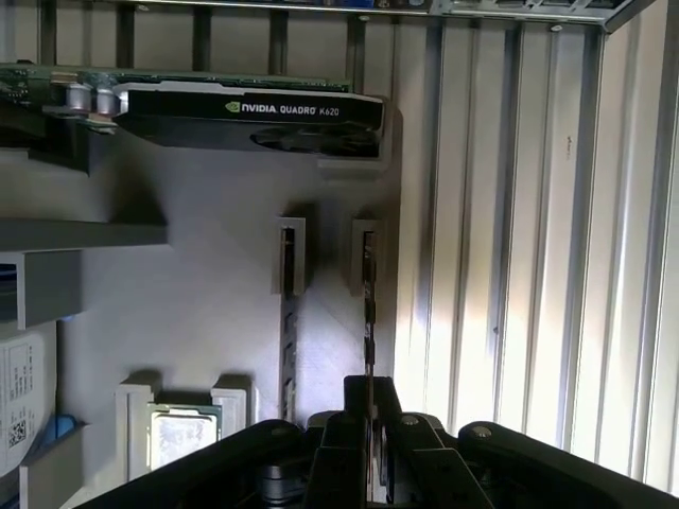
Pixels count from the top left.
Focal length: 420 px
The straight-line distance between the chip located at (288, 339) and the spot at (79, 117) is 0.124 m.
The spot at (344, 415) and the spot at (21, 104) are 0.169 m apart.
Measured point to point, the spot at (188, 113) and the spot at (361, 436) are 0.110 m apart.
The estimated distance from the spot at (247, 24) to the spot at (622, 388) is 0.270 m.
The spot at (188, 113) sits 0.134 m from the camera.
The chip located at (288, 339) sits 0.199 m from the camera.
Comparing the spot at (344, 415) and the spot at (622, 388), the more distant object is the spot at (622, 388).
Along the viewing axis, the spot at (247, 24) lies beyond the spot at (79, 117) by 0.054 m.
